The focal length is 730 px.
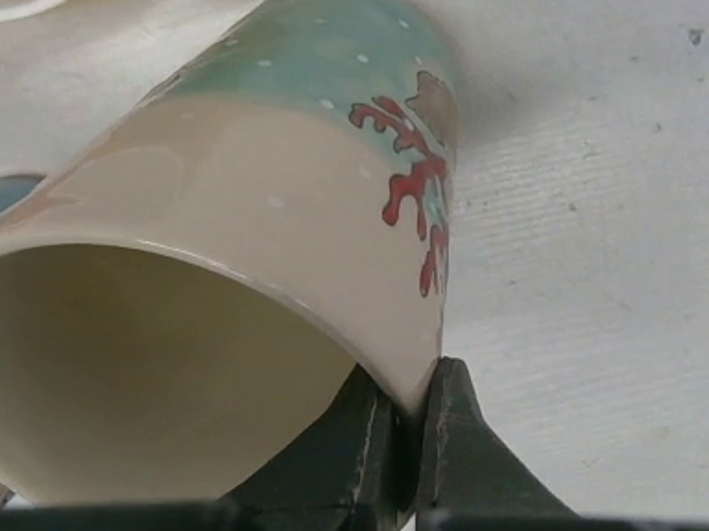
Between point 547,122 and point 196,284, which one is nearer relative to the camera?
point 196,284

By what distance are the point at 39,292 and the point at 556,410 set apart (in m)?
0.20

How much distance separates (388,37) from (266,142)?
0.08m

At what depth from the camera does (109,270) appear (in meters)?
0.17

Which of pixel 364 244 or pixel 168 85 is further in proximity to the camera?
pixel 168 85

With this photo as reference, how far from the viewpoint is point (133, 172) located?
0.12 meters

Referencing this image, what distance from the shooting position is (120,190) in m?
0.12

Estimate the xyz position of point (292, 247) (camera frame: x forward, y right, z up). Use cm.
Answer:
(11.3, -0.9, 0.3)

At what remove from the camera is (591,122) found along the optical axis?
0.787 feet

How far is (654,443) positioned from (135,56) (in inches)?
9.71

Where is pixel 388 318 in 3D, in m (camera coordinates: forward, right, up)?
(0.120, 0.006, -0.009)

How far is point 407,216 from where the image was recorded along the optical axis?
14.0 centimetres

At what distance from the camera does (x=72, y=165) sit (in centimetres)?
13.2

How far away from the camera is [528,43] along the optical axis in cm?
23.4

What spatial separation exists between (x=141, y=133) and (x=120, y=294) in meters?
0.05

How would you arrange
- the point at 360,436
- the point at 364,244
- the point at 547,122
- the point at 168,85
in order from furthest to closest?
1. the point at 547,122
2. the point at 168,85
3. the point at 364,244
4. the point at 360,436

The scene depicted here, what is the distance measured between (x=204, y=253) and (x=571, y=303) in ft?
0.63

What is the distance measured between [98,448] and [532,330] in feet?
0.56

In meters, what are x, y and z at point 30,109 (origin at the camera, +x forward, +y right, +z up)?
(0.271, -0.113, 0.055)

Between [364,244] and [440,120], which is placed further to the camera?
[440,120]

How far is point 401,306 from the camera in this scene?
125mm

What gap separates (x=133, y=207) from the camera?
0.366 ft

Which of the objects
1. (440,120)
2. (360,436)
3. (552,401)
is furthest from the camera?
(552,401)
